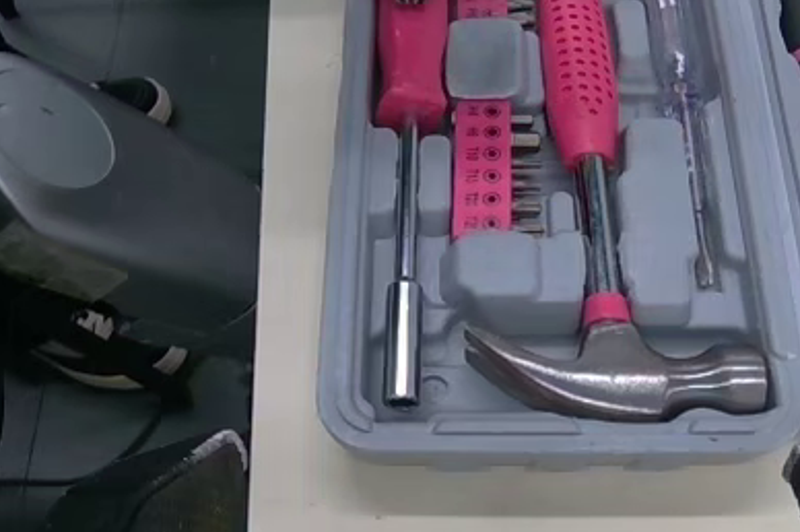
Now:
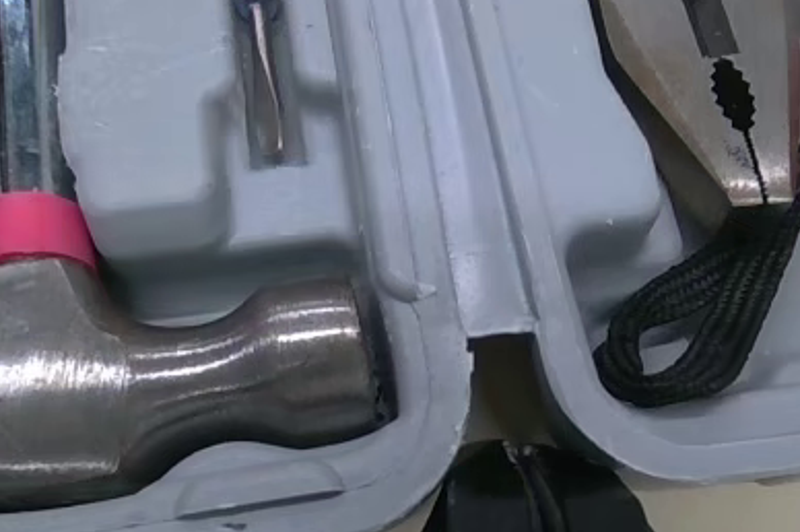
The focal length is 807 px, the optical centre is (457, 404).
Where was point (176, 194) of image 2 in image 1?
[675, 301]
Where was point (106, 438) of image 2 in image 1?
[657, 400]
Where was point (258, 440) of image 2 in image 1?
[716, 408]
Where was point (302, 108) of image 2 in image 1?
[720, 265]
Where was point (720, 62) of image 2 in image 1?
out of view
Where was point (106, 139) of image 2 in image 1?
[642, 273]
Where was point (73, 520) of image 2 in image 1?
[649, 429]
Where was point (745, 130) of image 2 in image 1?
out of view
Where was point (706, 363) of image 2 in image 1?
out of view
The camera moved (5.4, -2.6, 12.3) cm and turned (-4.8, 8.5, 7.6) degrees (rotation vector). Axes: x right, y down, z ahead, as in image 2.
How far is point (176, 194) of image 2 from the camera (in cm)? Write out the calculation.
In image 1: (675, 301)
Lens distortion: small
With the camera's turn undone = (675, 301) rotated by (4.8, -8.5, -7.6) degrees = (534, 215)
Shift in x = 534 − 176 = 358 px
Pixels from centre = 534 − 457 = 77 px
Depth = (focal length × move right − pixels from centre × move ahead) ÷ shift = (807 × 5.4 − 77 × 12.3) ÷ 358 = (4357.8 − 947.1) ÷ 358 = 3410.7 ÷ 358 = 9.5 cm
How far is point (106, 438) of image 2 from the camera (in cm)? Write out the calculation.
In image 1: (657, 400)
Lens distortion: small
With the camera's turn undone = (657, 400) rotated by (4.8, -8.5, -7.6) degrees = (528, 315)
Shift in x = 528 − 106 = 422 px
Pixels from centre = 528 − 457 = 71 px
Depth = (focal length × move right − pixels from centre × move ahead) ÷ shift = (807 × 5.4 − 71 × 12.3) ÷ 422 = (4357.8 − 873.3) ÷ 422 = 3484.5 ÷ 422 = 8.3 cm
